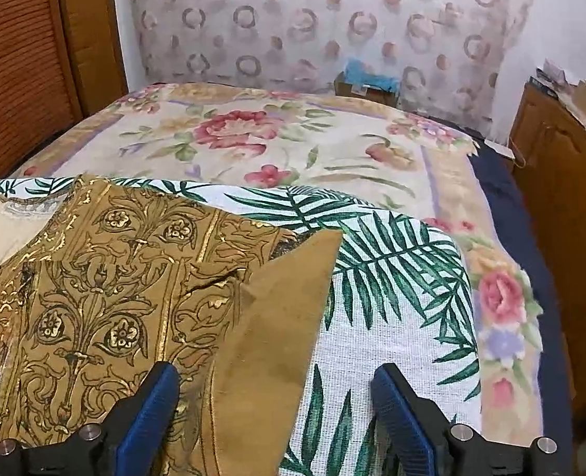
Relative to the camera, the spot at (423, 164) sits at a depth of 82.7 cm.
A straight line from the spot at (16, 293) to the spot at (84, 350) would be 6.7 cm long.
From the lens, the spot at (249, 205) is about 18.6 cm away.
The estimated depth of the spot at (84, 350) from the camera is 11.1 cm.
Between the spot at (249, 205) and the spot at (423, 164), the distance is 76.9 cm.
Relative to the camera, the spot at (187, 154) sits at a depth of 79.4 cm.
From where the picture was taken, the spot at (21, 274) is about 13.8 cm away.
